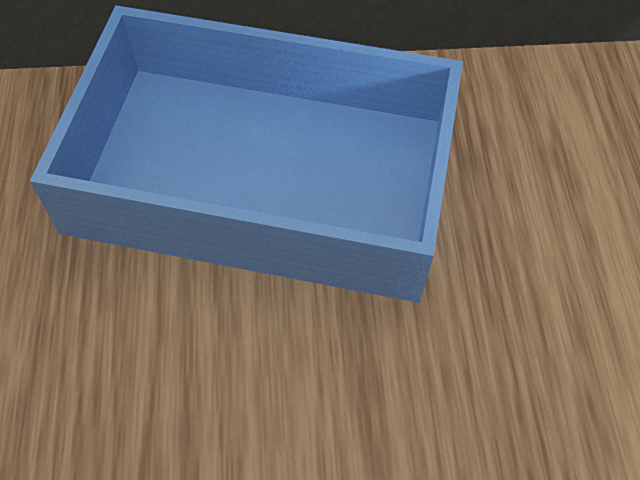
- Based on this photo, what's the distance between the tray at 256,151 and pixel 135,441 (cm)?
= 10.6
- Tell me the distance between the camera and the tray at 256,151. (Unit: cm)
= 26.6
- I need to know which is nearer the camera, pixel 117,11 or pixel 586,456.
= pixel 586,456
